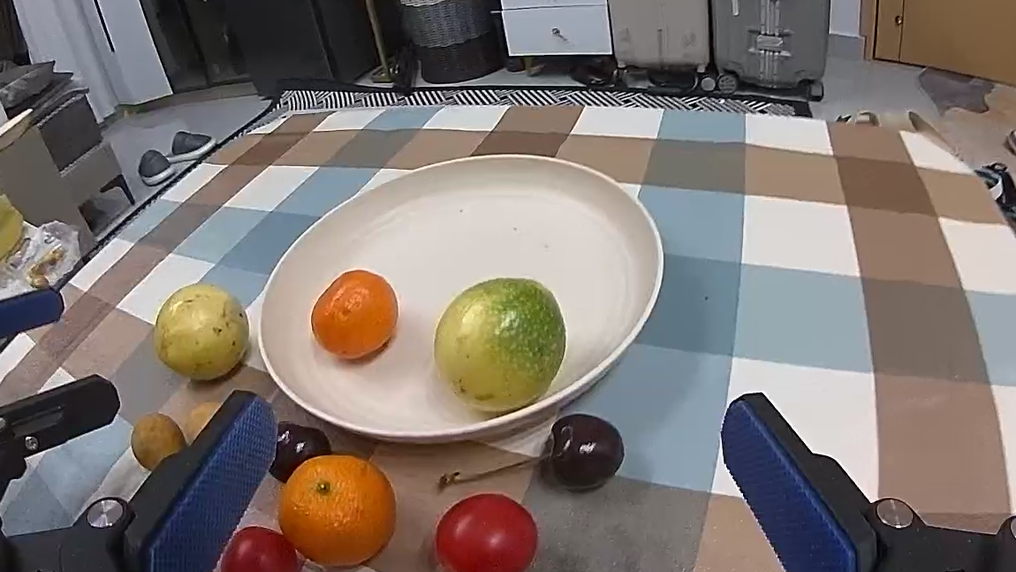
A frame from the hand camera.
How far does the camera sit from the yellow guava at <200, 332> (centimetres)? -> approx. 22.9 centimetres
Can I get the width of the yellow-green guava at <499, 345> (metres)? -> approx. 0.051 metres
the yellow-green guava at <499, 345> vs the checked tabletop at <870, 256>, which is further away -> the checked tabletop
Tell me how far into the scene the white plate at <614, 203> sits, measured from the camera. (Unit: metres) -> approx. 0.283 metres
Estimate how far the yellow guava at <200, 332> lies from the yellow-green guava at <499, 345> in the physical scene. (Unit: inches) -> approx. 5.8 inches
